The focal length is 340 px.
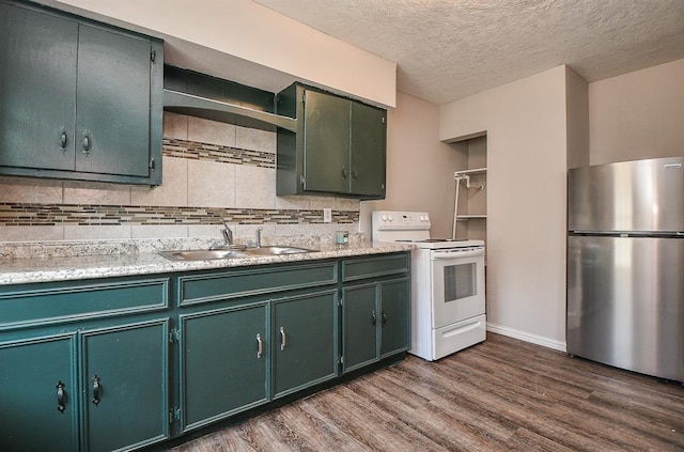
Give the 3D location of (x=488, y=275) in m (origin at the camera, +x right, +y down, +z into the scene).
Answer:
(1.52, 0.51, 3.53)

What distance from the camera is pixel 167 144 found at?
2139 millimetres

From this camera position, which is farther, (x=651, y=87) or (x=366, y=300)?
(x=651, y=87)

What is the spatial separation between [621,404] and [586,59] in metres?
2.66

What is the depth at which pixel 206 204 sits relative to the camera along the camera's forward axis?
229 cm

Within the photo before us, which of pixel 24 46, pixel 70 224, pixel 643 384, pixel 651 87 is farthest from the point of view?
pixel 651 87

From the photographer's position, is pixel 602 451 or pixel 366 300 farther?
pixel 366 300

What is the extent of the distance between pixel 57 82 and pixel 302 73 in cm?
135

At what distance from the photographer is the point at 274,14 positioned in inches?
85.9

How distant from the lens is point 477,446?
1.69 meters

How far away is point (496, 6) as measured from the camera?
2178 millimetres

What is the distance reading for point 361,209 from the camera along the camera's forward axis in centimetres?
321

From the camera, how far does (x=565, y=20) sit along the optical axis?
233cm

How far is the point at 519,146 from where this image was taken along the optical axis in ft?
10.8

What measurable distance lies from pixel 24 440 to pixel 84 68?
1636 millimetres

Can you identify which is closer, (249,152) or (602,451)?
(602,451)

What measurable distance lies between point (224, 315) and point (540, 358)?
255 centimetres

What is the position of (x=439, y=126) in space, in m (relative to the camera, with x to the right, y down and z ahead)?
(1.15, -1.17, 4.01)

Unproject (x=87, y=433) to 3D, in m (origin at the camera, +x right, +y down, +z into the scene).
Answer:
(-1.05, 0.86, 1.40)

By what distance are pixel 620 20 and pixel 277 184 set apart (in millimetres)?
2654

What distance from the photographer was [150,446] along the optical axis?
1574mm

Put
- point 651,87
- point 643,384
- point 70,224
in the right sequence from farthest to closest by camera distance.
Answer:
point 651,87, point 643,384, point 70,224

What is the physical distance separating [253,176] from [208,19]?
1.00 m
